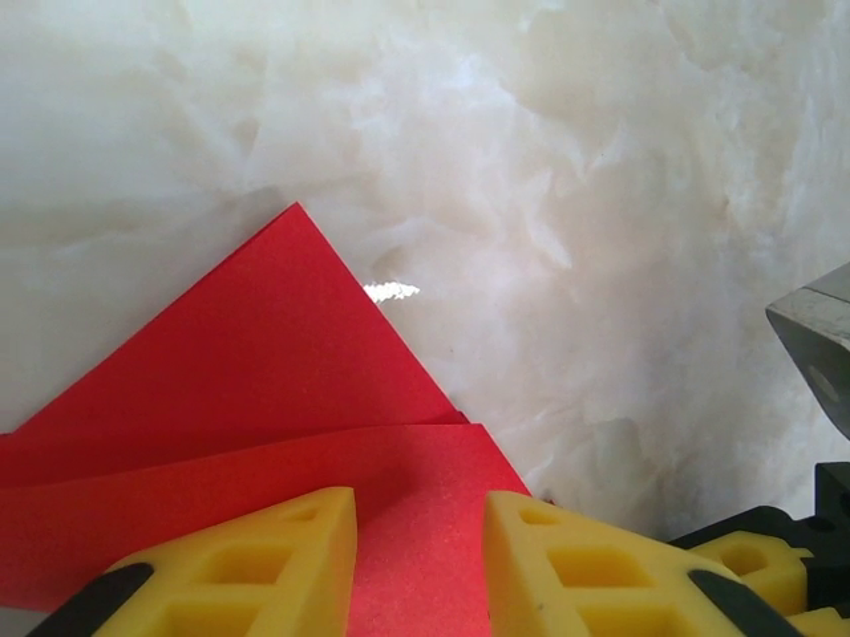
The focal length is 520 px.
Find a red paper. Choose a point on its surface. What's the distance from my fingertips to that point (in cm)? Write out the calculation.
Where the fingertips would meet: pixel (420, 513), depth ≈ 9.4 cm
Red paper: pixel (270, 390), depth ≈ 8.9 cm
Forward = object depth - fingertip depth = 8.9 - 9.4 = -0.5 cm
Right of the fingertips ≈ -2.6 cm
Down from the fingertips ≈ -2.3 cm
Distance = √(forward² + right² + down²) = √((-0.5)² + (-2.6)² + (-2.3)²) = 3.5 cm
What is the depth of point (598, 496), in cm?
14.5
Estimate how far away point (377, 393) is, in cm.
10.0
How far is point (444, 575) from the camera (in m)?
0.110
